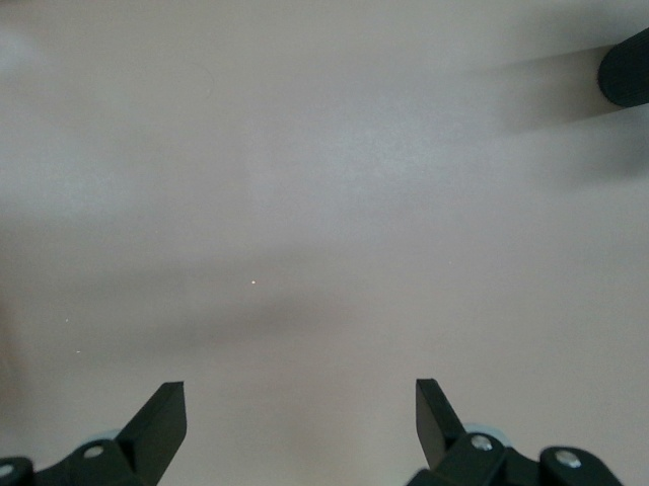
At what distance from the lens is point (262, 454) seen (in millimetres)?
656

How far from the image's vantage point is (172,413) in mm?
140

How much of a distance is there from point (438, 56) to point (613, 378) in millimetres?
583

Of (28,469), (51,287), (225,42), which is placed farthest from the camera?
(51,287)

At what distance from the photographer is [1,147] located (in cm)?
59.8

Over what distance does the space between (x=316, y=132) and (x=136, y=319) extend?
1.359 feet

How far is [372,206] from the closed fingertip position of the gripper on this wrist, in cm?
46.3

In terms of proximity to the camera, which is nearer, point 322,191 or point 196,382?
point 322,191

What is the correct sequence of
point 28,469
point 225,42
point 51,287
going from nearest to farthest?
1. point 28,469
2. point 225,42
3. point 51,287

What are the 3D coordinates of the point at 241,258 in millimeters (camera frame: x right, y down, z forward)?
(-134, 22, 616)

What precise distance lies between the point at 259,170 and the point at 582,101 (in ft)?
1.626

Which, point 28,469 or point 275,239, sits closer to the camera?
point 28,469

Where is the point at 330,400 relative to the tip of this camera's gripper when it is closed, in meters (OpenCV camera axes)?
(0.016, 0.197, 0.479)

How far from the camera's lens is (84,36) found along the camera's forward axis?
57.7 cm

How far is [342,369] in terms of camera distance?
63.6cm

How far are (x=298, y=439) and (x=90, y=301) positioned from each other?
0.409 meters

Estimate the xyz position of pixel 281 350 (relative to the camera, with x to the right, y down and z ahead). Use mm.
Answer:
(-74, 172, 633)

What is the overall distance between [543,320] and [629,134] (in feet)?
1.018

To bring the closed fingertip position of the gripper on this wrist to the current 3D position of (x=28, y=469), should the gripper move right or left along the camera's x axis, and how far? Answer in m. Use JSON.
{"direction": "left", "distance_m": 0.064}

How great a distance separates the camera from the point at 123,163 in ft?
1.968

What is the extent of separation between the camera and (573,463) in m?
0.093

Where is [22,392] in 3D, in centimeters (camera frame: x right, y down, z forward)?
(-50.6, 24.6, 64.7)

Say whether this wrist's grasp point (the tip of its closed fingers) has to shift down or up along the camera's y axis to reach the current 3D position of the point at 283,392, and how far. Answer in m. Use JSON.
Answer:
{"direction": "down", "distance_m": 0.183}

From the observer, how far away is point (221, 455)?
657mm

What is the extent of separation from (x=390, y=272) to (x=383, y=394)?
0.666 ft

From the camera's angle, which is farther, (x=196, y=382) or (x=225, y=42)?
(x=196, y=382)

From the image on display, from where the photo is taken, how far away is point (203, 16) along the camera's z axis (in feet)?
1.877
